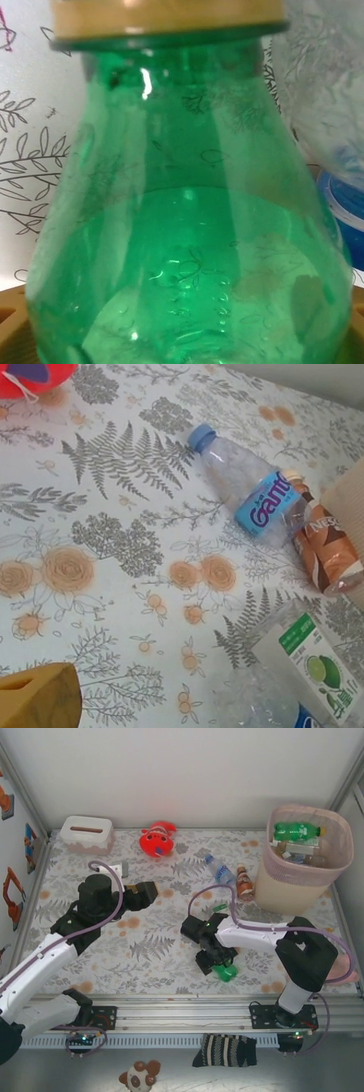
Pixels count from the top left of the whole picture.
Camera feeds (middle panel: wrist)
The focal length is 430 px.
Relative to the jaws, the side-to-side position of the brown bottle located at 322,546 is 0.089 metres right.
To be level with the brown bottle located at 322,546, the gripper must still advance 0.351 metres.
